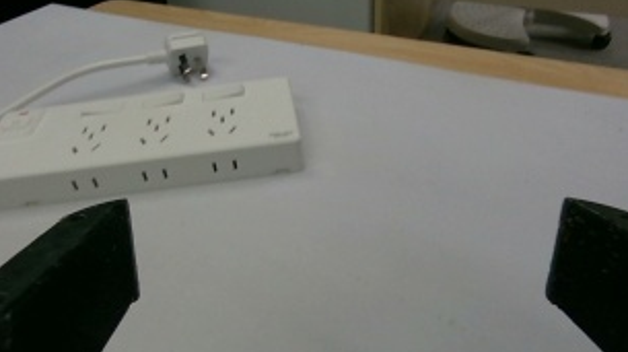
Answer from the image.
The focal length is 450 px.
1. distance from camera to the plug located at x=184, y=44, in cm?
Roughly 38.2 cm
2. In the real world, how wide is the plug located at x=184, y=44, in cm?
Roughly 3.6 cm
